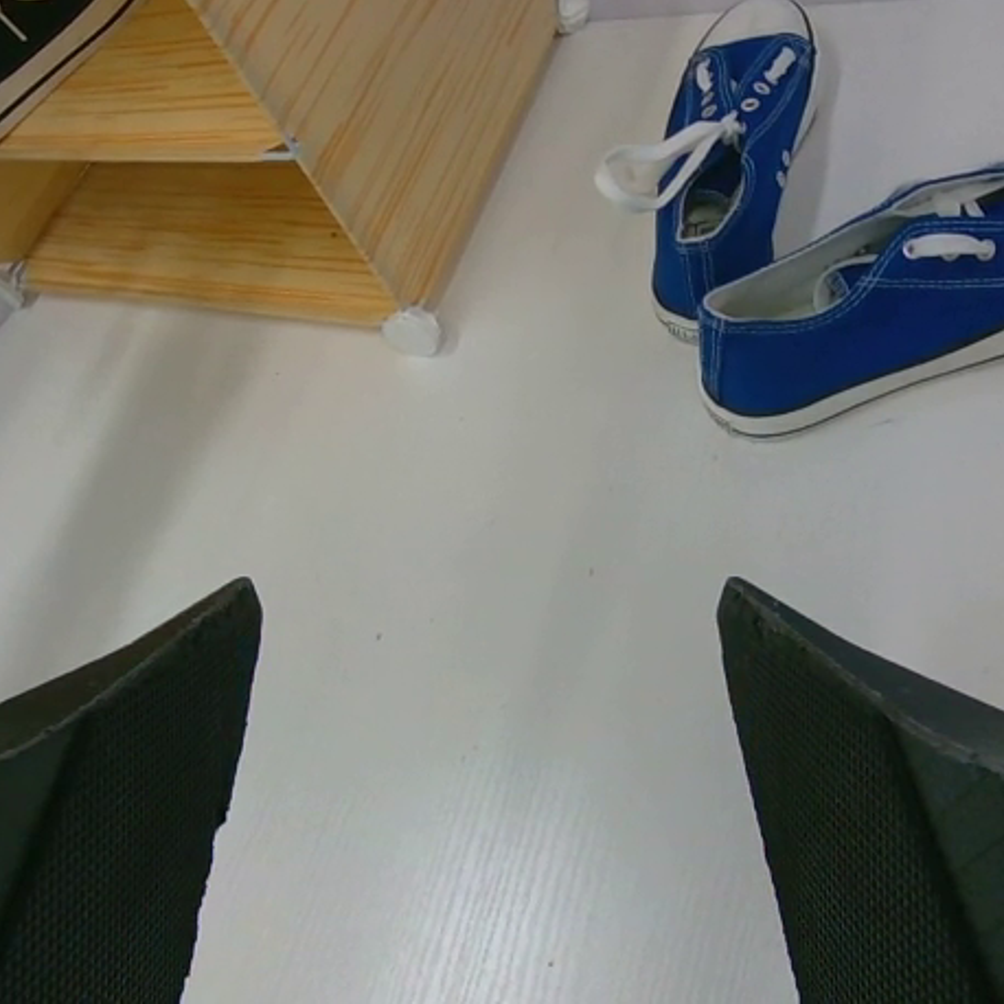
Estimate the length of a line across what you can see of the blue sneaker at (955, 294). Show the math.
Real size ≈ 9.0 cm
Opposite edges: (917, 185), (979, 363)
Size in pixels = √((979 − 917)² + (363 − 185)²) = 188 px
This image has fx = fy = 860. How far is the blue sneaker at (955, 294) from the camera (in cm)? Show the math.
Depth = focal length × real size ÷ size in pixels = 860 × 9.0 ÷ 188 = 41.2 cm
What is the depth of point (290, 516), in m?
0.517
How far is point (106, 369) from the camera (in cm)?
64.1
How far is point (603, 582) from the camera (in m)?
0.433
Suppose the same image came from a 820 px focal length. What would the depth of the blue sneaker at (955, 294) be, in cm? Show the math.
Depth = focal length × real size ÷ size in pixels = 820 × 9.0 ÷ 188 = 39.3 cm
